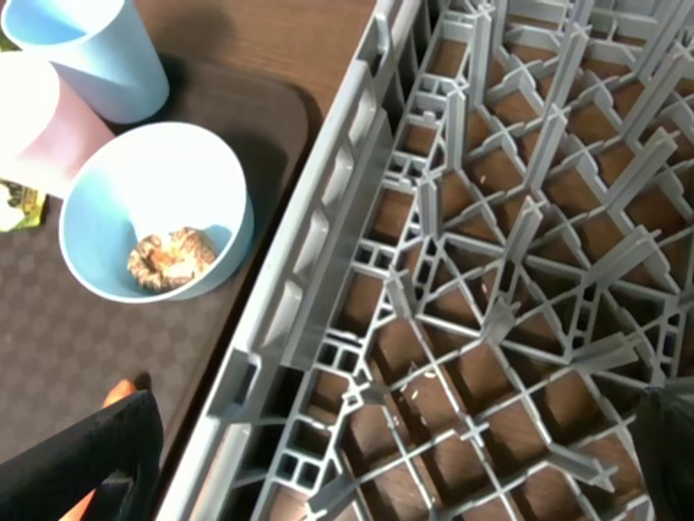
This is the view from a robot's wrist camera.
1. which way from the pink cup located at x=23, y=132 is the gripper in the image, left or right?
right
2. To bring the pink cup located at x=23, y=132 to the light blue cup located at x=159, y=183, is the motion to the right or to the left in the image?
right
